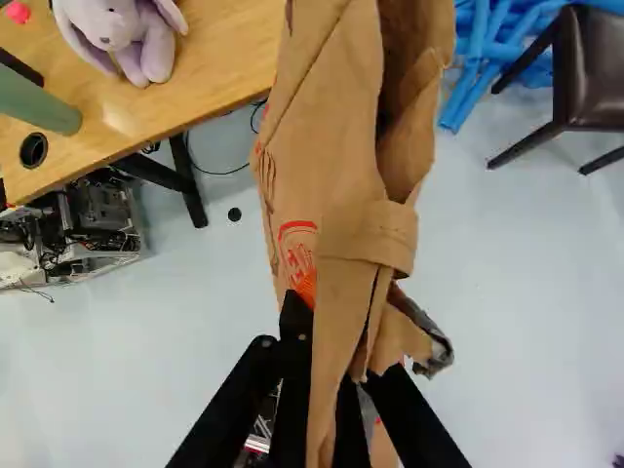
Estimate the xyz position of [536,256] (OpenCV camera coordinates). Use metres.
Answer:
(0.998, 0.060, 1.064)

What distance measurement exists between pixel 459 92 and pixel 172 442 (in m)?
2.233

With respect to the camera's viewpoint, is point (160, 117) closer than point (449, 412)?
Yes

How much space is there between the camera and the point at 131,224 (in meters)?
1.157

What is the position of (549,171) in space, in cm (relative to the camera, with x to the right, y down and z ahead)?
(107.8, -34.5, 107.6)

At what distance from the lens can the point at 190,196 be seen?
1.182 metres

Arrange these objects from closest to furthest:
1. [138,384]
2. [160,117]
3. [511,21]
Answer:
[160,117] < [511,21] < [138,384]

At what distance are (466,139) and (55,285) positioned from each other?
2.164m

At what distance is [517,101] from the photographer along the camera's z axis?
110.9 centimetres

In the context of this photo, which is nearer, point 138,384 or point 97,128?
point 97,128

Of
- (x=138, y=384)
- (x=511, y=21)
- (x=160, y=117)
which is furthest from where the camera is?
(x=138, y=384)

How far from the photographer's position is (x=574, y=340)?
3.378ft

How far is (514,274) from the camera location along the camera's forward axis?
1.070m

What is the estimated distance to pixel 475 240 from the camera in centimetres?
109.3

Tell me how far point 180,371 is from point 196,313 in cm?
31.1

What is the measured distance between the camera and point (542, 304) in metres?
1.052

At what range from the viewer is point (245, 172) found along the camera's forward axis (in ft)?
4.009

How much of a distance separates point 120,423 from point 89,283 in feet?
2.554

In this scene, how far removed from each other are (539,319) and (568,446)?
1.997ft

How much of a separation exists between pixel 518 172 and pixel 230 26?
1.285 meters

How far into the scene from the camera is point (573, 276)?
1044 mm

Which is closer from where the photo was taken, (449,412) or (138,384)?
(449,412)

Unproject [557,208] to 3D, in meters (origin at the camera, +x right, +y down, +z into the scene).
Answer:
(1.102, -0.167, 1.065)
